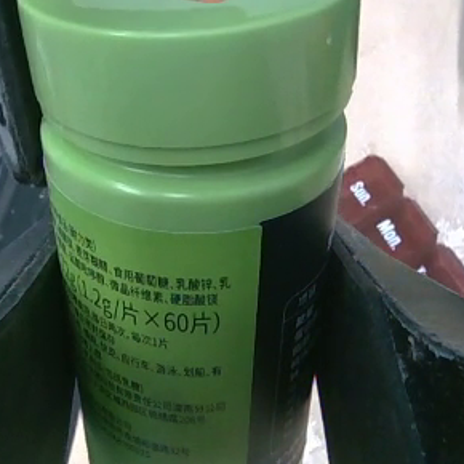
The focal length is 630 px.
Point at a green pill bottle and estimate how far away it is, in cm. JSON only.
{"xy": [192, 52], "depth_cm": 7.2}
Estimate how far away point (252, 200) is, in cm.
8.5
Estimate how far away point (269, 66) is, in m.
0.08
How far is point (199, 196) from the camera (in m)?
0.08
